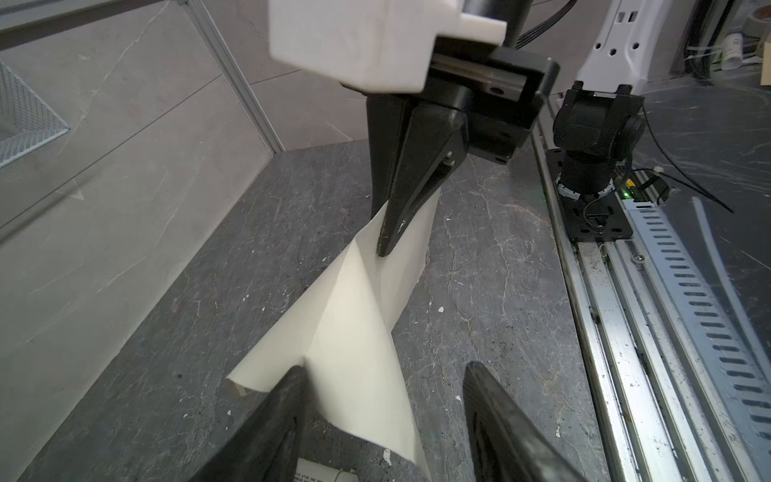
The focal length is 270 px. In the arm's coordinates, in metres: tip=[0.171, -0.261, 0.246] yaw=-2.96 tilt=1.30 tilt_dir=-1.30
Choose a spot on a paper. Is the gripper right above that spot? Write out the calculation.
Paper: at (330, 333)
Where the gripper would land: (460, 477)
Error right in the picture ≈ -0.017 m
Error up in the picture ≈ 0.014 m
Picture right, in the arm's axes = (cos(yaw), sin(yaw)) = (cos(-2.96), sin(-2.96)) = (-0.984, -0.181)
Picture up, in the arm's axes = (-sin(yaw), cos(yaw)) = (0.181, -0.984)
Move = error right * picture right + error up * picture up = -0.017 * (-0.984, -0.181) + 0.014 * (0.181, -0.984) = (0.019, -0.011) m
Target = tip + move = (0.171, -0.261) + (0.019, -0.011) = (0.190, -0.272) m
Length of the move = sqrt(0.019^2 + (-0.011)^2) = 0.022 m
Lined up (within 0.02 m)? 0.022 >= 0.02, so no
